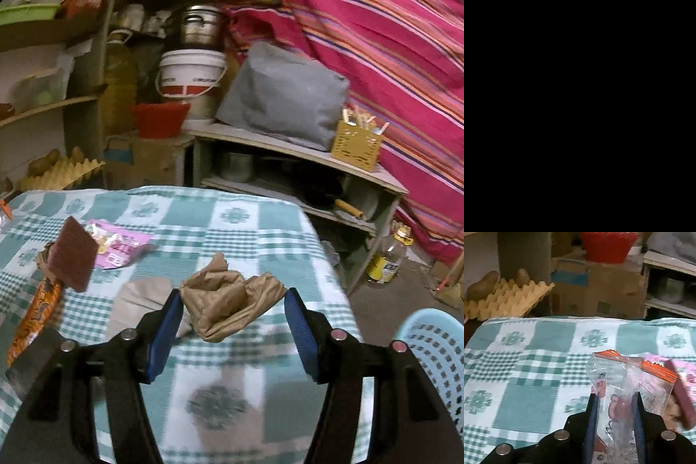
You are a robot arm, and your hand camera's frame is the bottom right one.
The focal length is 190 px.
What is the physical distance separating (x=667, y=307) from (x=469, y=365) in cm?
76.8

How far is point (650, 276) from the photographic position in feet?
2.526

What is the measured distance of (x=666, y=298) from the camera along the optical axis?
788 mm

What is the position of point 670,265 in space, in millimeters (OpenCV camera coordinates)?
(330, -318, 625)

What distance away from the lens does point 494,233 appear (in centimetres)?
64.4

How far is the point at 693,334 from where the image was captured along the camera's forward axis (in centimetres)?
36.0

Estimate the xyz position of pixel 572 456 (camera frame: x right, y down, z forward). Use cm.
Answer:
(-0.5, 4.2, 6.7)

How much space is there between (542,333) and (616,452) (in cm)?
28.9

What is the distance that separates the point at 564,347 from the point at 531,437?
0.555 ft

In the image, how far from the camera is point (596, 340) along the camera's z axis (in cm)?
35.0

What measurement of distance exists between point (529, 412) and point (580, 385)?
0.084 metres

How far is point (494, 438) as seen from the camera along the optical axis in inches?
8.05

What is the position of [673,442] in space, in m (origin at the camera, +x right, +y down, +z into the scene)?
(0.035, 0.037, 0.061)

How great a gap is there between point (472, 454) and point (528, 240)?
694 mm

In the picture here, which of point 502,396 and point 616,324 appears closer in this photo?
point 502,396

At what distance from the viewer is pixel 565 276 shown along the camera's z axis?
2.274 feet

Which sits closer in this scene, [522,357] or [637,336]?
[522,357]

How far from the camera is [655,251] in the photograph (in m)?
0.793

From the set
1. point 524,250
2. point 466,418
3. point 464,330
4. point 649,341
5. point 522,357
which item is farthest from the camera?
point 524,250

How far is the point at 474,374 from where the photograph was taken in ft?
0.944

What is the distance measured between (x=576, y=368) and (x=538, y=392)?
7.3 centimetres

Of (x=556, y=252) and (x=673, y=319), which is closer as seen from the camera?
(x=673, y=319)

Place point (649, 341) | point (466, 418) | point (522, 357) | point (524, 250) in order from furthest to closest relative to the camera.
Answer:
1. point (524, 250)
2. point (649, 341)
3. point (522, 357)
4. point (466, 418)
